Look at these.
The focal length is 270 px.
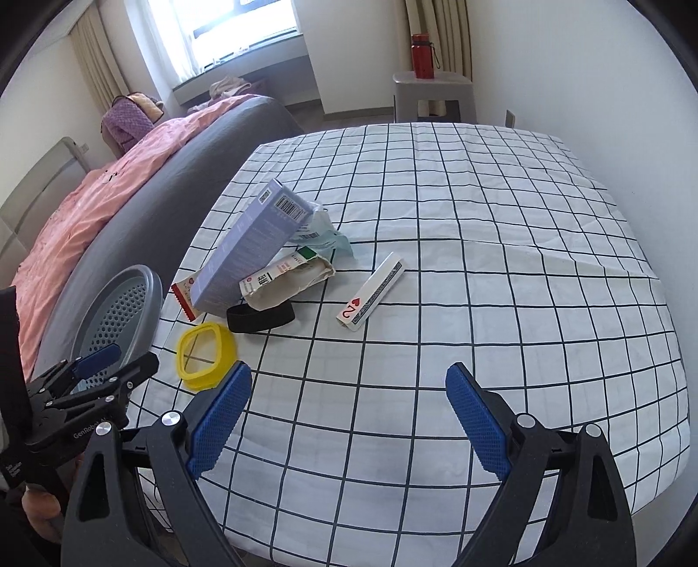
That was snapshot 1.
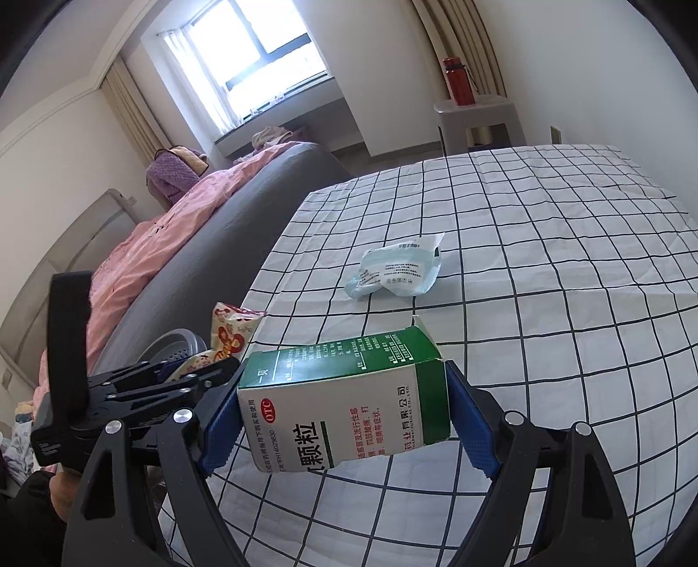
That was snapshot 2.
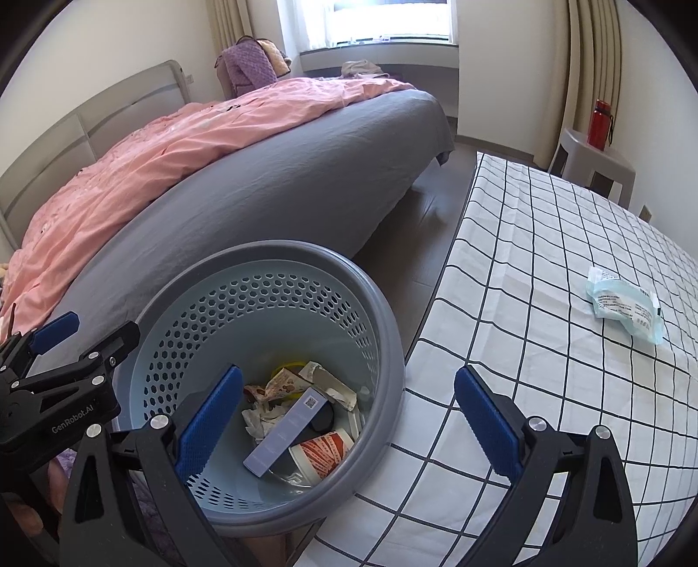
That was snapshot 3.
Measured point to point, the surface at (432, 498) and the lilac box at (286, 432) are 9.6 in apart.
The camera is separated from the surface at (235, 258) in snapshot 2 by 25.0 in.
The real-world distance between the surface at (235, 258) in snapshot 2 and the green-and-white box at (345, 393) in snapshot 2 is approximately 24.7 in.
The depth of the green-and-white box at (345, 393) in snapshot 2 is 3.6 in.
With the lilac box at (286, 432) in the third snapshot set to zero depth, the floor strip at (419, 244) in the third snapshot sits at 25.1 in.
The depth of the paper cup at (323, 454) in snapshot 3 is 11.6 in.
